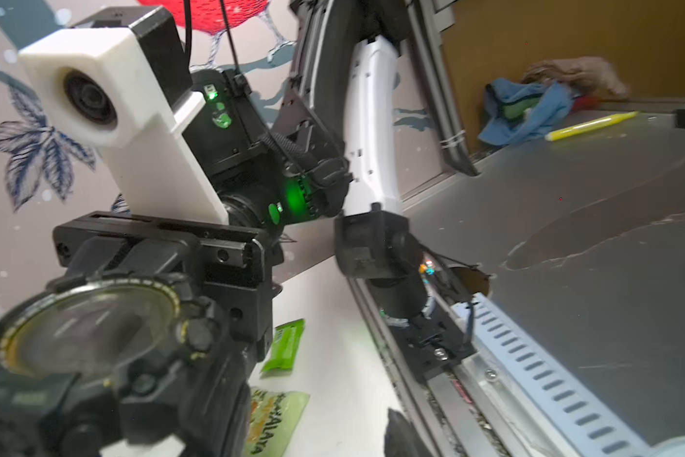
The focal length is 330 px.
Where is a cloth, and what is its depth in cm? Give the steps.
Pixel: (504, 132)
Endpoints: (524, 140), (528, 85)
Size in pixels = √((528 - 524)² + (140 - 85)²) = 55 px
Physical size ≈ 10.3 cm
Distance from the camera = focal length · physical size / size in pixels = 330 · 10.3 / 55 = 61.8 cm
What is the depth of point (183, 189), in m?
0.146
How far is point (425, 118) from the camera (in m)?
0.666
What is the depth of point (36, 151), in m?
0.576
